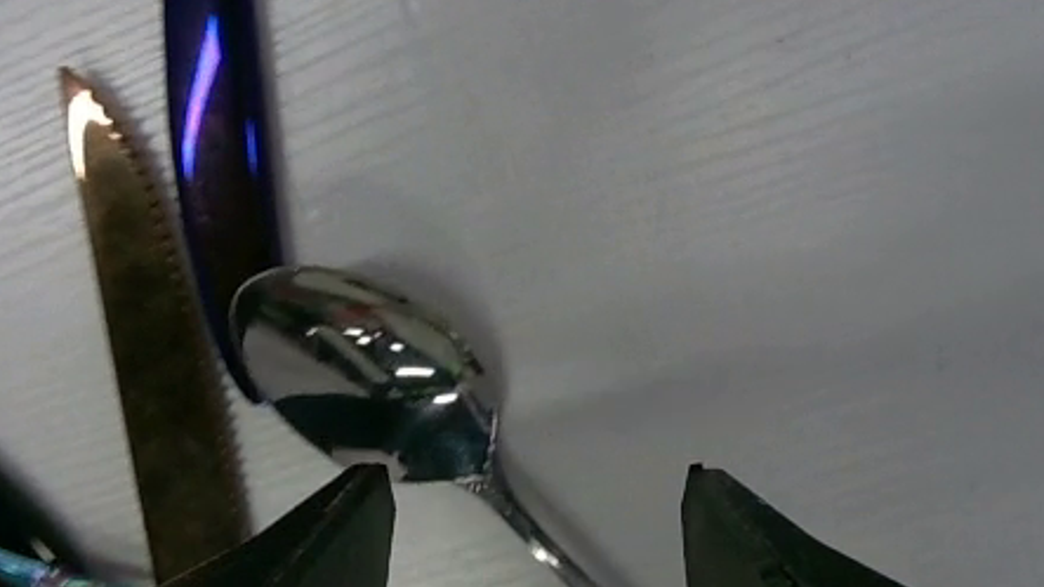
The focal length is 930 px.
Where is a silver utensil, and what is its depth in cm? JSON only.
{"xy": [354, 361], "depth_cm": 15.1}
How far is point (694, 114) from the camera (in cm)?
15.8
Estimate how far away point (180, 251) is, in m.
0.166
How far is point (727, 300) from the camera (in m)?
0.166
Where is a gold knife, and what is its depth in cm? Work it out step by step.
Pixel: (192, 491)
Edges: (106, 326), (196, 308)
Apparent span = √((196 − 106)² + (326 − 308)²) = 92 px
True span ≈ 1.7 cm
Depth = focal length × true span ÷ apparent span = 930 × 1.7 ÷ 92 = 17.2 cm
